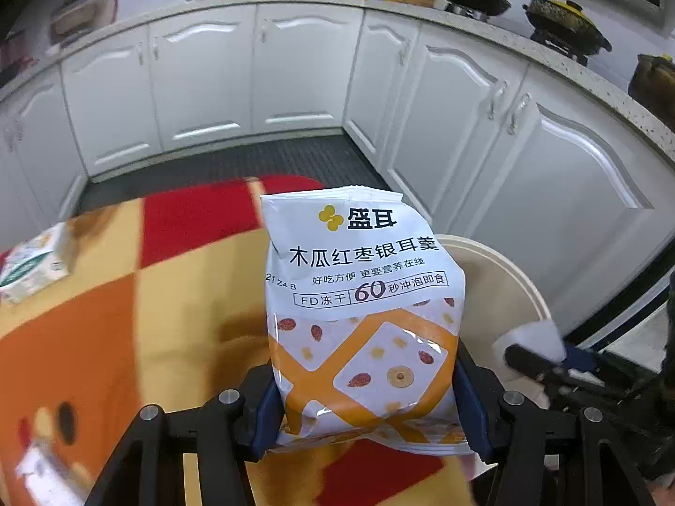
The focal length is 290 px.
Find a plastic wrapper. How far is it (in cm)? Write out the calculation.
Position in the image: (365, 293)
Edge pixels: (268, 326), (461, 317)
Span in pixels = sqrt((461 - 268)^2 + (326 - 317)^2) = 193 px
Physical span ≈ 6.7 cm
Depth = focal length * physical span / span in pixels = 290 * 6.7 / 193 = 10.1 cm
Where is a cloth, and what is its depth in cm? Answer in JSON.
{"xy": [157, 316], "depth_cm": 17.5}
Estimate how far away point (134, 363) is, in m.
0.149
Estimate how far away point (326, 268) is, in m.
0.103
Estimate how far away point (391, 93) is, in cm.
90.7
